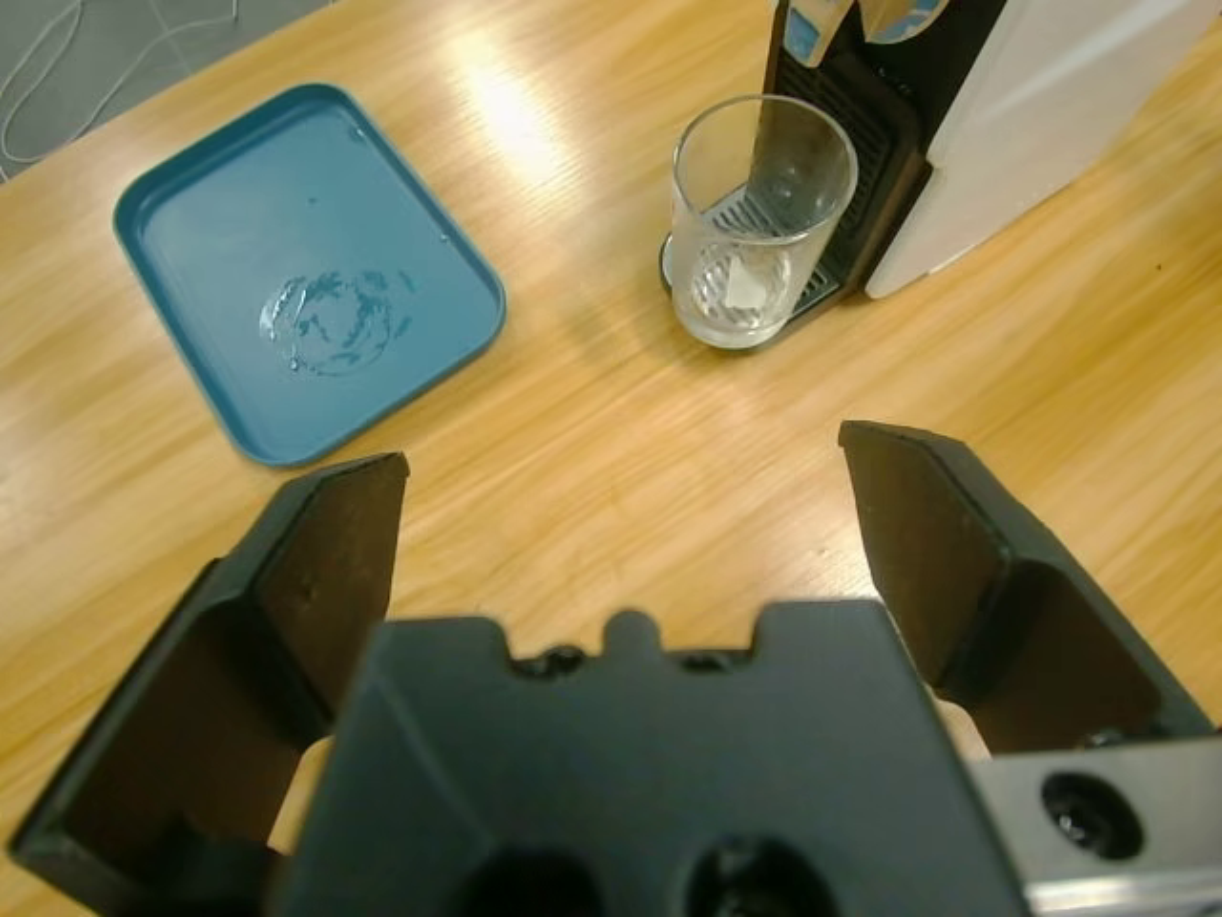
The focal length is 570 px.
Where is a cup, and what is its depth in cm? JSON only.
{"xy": [728, 258], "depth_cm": 22.9}
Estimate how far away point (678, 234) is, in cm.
23.9
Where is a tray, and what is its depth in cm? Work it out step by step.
Location: (316, 287)
Edges: (180, 348), (426, 191)
Apparent size = √((426 − 180)² + (348 − 191)²) = 292 px
Actual size ≈ 17.1 cm
Depth = focal length × actual size ÷ apparent size = 570 × 17.1 ÷ 292 = 33.4 cm
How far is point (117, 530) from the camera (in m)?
0.301
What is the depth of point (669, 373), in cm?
32.0
